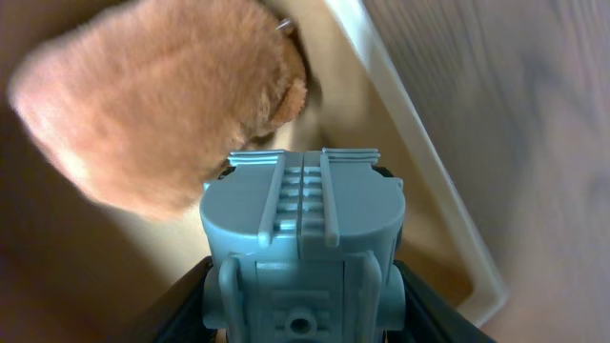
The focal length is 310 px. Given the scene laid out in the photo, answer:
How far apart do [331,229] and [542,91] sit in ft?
0.93

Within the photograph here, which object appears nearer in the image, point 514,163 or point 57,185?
point 57,185

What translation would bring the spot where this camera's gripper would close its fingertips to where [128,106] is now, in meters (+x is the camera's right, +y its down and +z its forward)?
(-0.055, -0.055, 0.003)

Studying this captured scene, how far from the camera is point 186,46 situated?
0.10 metres

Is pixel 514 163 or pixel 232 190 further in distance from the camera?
pixel 514 163

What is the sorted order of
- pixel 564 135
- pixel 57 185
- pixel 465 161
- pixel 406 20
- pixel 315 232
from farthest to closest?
pixel 564 135
pixel 465 161
pixel 406 20
pixel 57 185
pixel 315 232

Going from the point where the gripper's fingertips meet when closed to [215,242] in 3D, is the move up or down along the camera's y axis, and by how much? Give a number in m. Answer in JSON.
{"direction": "up", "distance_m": 0.018}

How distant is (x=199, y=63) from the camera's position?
0.10 meters

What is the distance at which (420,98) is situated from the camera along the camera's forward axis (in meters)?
0.22

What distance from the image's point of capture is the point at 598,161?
0.29 m

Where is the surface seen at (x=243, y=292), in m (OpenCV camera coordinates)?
(-0.014, 0.028, 0.071)

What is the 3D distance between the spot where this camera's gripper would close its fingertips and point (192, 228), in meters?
0.12

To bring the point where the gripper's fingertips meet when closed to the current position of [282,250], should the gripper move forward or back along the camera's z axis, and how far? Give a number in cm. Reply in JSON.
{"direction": "back", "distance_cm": 2.7}

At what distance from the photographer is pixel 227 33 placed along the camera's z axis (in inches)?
4.16

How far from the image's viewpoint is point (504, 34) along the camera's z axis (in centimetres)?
23.6

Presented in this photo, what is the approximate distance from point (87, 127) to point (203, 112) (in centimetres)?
3.6

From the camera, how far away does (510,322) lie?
28.9 centimetres

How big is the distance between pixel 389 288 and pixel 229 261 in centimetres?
3.9

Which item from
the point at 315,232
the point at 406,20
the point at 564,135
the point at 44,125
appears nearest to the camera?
the point at 315,232

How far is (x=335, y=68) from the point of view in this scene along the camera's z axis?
0.20m

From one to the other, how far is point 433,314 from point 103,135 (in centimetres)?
10.6

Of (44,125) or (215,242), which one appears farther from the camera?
(44,125)

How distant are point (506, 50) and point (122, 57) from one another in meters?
0.27

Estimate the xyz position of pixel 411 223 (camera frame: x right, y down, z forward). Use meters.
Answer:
(0.084, 0.041, 0.237)

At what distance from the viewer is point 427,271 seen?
25.0cm

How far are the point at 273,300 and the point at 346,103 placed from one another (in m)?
0.16

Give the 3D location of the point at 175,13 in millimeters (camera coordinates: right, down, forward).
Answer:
(-41, -51, 101)
